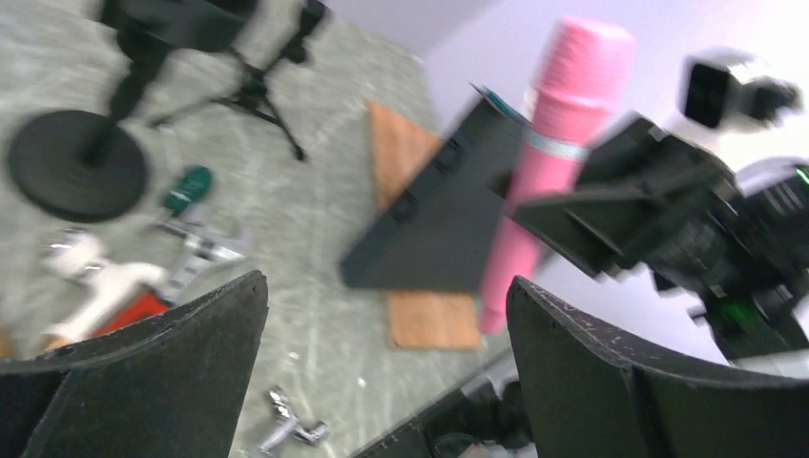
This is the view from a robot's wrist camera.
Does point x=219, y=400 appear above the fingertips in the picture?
No.

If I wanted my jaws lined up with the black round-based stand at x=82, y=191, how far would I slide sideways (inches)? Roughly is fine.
11 inches left.

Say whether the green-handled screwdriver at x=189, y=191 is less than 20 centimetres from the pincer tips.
No.

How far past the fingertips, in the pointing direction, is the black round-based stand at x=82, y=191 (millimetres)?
About 170 millimetres along the axis.

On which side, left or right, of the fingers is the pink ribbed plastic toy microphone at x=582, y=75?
For the pink ribbed plastic toy microphone at x=582, y=75, it's right.

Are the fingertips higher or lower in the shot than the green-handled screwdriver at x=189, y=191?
The fingertips are lower in the shot.

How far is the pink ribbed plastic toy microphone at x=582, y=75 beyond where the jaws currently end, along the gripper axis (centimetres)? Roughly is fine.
12 centimetres more.

